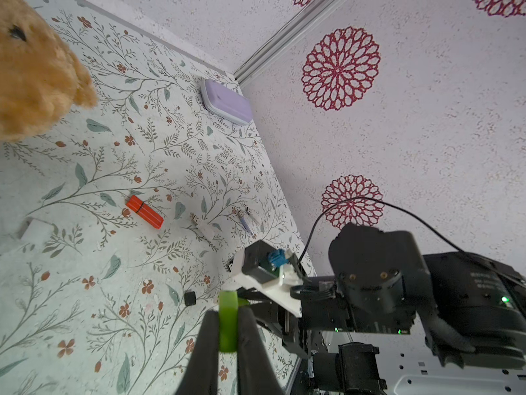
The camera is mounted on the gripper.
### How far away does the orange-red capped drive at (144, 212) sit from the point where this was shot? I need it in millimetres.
279 mm

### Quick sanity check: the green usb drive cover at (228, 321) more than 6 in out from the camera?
nope

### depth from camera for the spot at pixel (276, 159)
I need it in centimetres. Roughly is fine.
82 cm

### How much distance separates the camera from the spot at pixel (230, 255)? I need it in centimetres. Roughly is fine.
40 cm

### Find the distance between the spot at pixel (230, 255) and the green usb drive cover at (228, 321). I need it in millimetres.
327 mm

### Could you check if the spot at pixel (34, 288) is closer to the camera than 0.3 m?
yep

